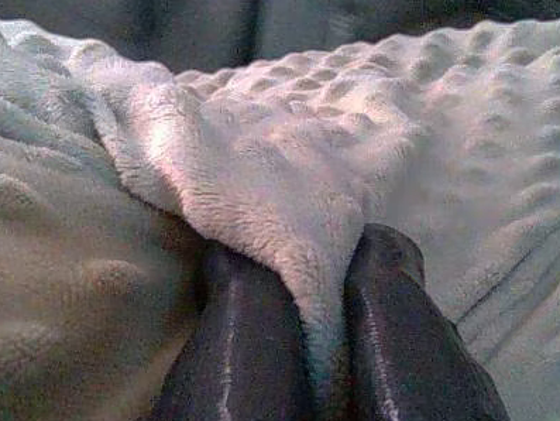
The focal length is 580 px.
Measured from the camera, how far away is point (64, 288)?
0.242 feet

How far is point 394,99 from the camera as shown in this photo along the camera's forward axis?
15.3cm

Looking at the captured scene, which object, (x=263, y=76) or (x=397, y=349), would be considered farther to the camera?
(x=263, y=76)

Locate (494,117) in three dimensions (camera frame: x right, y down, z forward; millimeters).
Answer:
(55, -23, 147)

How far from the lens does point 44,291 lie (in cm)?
7.2

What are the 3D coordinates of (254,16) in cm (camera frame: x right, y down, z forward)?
(-4.2, -31.7, 94.4)

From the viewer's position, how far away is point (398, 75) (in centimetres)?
18.2

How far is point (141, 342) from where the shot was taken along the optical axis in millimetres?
79

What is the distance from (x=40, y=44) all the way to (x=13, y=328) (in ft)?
0.311

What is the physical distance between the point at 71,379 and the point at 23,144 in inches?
1.69

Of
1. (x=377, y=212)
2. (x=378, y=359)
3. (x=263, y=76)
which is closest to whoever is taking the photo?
(x=378, y=359)

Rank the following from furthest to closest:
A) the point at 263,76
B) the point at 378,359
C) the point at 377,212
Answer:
the point at 263,76 > the point at 377,212 > the point at 378,359

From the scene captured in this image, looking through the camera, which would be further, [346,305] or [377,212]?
[377,212]

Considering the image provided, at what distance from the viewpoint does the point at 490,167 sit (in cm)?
13.3

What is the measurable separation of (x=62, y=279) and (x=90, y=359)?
11 mm

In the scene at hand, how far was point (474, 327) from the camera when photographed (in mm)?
105

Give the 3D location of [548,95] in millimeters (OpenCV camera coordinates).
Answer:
(74, -31, 159)

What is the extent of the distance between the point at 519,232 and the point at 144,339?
0.080m

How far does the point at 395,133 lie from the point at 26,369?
0.095 metres

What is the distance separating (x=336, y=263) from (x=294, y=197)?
0.014 meters

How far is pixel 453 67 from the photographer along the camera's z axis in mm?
181

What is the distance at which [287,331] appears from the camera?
6.7 centimetres
